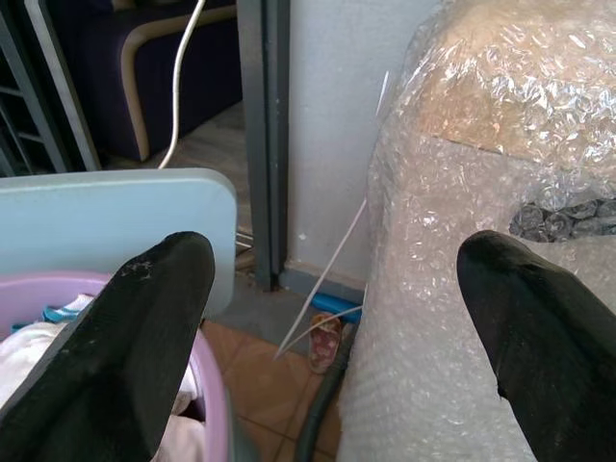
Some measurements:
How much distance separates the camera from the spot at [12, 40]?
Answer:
Measured from the camera, the spot at [12, 40] is 97.7 centimetres away.
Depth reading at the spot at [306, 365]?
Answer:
The range from the camera to the spot at [306, 365] is 92.7 centimetres.
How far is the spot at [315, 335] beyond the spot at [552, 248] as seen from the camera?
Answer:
How much farther the spot at [315, 335] is than the spot at [552, 248] from the camera: 75.7 centimetres.
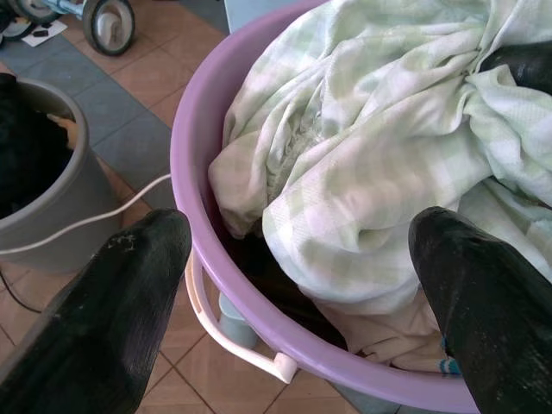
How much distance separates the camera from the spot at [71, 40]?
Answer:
Measured from the camera, the spot at [71, 40] is 104.8 centimetres away.
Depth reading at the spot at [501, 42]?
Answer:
The range from the camera to the spot at [501, 42] is 17.5 centimetres.
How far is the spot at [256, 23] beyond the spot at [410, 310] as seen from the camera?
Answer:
How much farther the spot at [256, 23] is than the spot at [410, 310] from the camera: 8.1 centimetres.
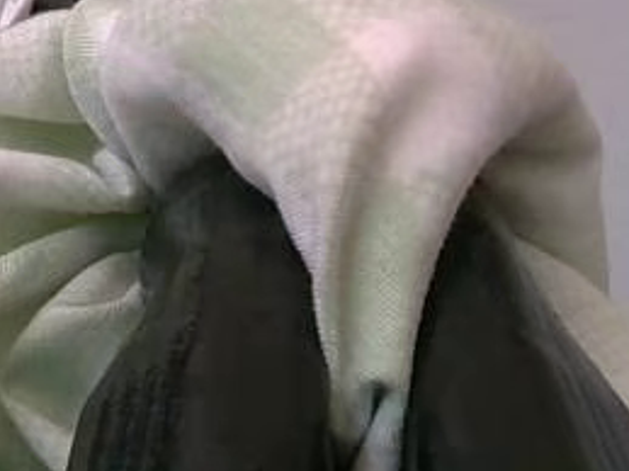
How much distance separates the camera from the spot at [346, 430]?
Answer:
Measured from the camera, the spot at [346, 430] is 6.6 centimetres away.
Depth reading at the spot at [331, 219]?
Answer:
The range from the camera to the spot at [331, 219] is 6.6 centimetres.
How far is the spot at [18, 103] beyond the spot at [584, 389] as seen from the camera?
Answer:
How much farther the spot at [18, 103] is than the spot at [584, 389] from the camera: 3.5 centimetres.
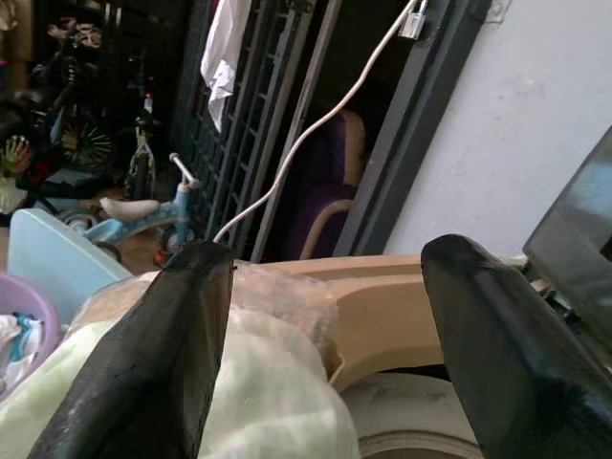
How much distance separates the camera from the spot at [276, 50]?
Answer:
Measured from the camera, the spot at [276, 50] is 143.0 centimetres away.
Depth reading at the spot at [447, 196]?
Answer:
The range from the camera to the spot at [447, 196] is 68.8 centimetres.
